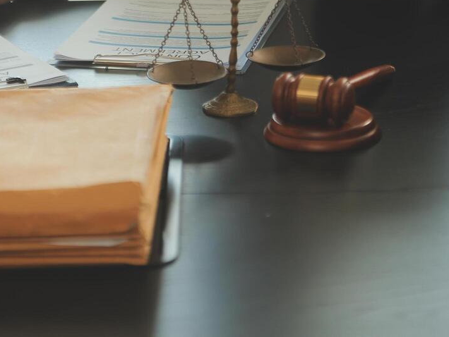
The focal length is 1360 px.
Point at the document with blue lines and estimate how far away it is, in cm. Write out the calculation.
Position in the image: (151, 24)
Opposite edges: (58, 48), (275, 20)
Span in the image = √((275 - 58)² + (48 - 20)²) = 219 px
Physical span ≈ 24.7 cm
Distance = focal length · physical span / span in the image = 1360 · 24.7 / 219 = 153.4 cm
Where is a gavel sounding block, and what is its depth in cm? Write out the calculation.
Position in the image: (325, 134)
Opposite edges: (264, 136), (379, 131)
Span in the image = √((379 - 264)² + (136 - 131)²) = 115 px
Physical span ≈ 10.3 cm
Distance = focal length · physical span / span in the image = 1360 · 10.3 / 115 = 121.8 cm
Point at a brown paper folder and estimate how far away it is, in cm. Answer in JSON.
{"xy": [17, 180], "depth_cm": 104.9}
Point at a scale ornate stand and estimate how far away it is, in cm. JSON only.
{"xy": [261, 57], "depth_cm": 130.8}
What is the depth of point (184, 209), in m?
1.123
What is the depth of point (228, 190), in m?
1.150
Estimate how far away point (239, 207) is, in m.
1.123
